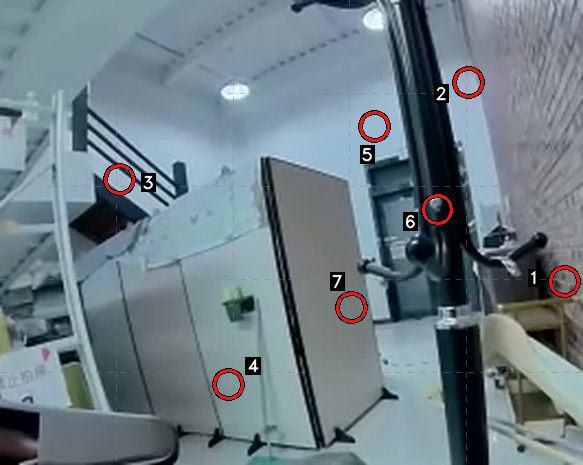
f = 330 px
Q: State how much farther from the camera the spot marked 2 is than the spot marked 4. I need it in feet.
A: 8.2
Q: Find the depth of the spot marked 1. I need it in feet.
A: 4.2
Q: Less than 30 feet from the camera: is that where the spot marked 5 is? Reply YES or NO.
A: YES
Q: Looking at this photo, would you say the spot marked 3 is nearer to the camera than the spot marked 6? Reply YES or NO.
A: NO
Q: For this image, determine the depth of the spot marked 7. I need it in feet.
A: 6.9
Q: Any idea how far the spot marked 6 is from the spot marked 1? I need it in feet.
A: 5.1
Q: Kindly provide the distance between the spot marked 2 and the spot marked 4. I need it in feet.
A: 16.6
